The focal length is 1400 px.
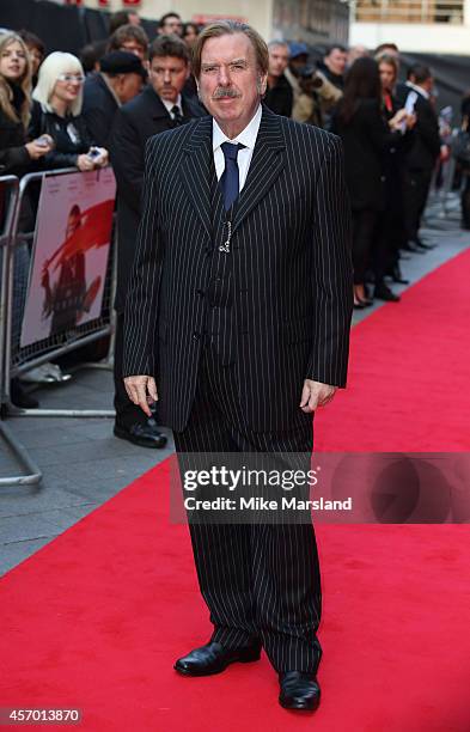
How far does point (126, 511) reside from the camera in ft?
19.1

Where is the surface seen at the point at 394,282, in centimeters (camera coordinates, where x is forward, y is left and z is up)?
(1290, -147, 77)

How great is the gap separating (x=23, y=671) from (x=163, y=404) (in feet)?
3.04

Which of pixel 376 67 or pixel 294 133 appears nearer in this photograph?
pixel 294 133

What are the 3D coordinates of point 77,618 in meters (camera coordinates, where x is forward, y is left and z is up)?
(4.64, 0.52, -0.84)

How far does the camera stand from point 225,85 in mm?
3738

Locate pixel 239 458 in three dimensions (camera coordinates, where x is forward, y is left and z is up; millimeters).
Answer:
(3998, -14, -266)

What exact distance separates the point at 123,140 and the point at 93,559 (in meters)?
2.31

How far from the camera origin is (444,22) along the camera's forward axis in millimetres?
50812

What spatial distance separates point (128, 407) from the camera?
273 inches

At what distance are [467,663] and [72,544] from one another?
5.66ft

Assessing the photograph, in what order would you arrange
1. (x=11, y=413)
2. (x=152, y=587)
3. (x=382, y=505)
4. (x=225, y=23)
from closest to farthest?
(x=225, y=23) → (x=152, y=587) → (x=382, y=505) → (x=11, y=413)

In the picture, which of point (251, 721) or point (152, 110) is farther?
point (152, 110)

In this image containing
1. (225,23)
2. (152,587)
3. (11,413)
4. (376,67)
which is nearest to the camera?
(225,23)

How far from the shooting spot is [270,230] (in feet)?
12.5

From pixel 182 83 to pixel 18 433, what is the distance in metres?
1.94

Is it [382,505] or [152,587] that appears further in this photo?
[382,505]

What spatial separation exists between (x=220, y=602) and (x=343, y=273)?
1066mm

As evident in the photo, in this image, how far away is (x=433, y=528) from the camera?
18.8 feet

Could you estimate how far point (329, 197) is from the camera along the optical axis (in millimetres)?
3818

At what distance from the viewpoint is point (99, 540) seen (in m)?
5.44

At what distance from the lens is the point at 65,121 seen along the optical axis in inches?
315

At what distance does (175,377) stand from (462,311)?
781 cm
